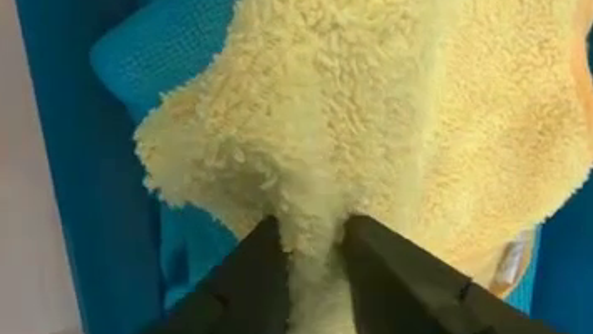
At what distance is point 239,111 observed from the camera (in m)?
0.092

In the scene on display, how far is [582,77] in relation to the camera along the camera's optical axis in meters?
0.139

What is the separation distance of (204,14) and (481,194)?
8.6 cm

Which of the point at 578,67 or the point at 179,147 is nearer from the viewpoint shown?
the point at 179,147

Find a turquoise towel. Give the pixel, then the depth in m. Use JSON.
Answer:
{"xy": [172, 49], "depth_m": 0.142}

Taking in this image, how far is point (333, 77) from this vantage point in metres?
0.095

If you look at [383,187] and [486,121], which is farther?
[486,121]

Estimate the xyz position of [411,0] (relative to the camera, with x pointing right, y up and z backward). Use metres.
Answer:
(0.021, 0.030, -0.097)

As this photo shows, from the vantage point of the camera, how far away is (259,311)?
68mm

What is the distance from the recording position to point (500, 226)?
0.145 metres

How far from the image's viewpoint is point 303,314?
0.343 feet

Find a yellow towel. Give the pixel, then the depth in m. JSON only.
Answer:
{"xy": [430, 55], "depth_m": 0.104}

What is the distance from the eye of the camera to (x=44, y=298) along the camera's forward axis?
184mm

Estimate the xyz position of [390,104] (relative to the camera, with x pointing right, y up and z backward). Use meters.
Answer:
(0.017, 0.012, -0.101)

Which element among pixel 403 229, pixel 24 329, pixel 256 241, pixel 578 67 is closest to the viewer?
pixel 256 241

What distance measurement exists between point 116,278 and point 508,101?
12.4 centimetres

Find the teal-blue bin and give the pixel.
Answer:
(54, 89)

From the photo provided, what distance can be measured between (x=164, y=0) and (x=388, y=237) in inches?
3.66

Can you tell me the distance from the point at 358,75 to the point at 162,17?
0.069m

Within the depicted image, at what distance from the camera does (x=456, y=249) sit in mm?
140
